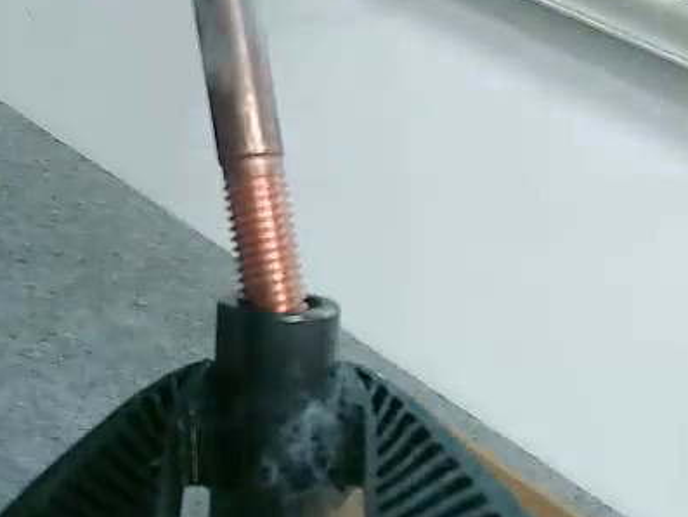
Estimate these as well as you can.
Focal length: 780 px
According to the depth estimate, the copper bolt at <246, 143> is 113 mm from the camera.
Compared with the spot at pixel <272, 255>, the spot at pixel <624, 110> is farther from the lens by 329 mm.
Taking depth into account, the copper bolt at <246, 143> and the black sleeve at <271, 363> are 32 mm apart.
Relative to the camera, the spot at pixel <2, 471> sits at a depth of 299 mm.
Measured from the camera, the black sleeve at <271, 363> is 110 mm away.
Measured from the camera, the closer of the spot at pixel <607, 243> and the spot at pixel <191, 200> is the spot at pixel <607, 243>.
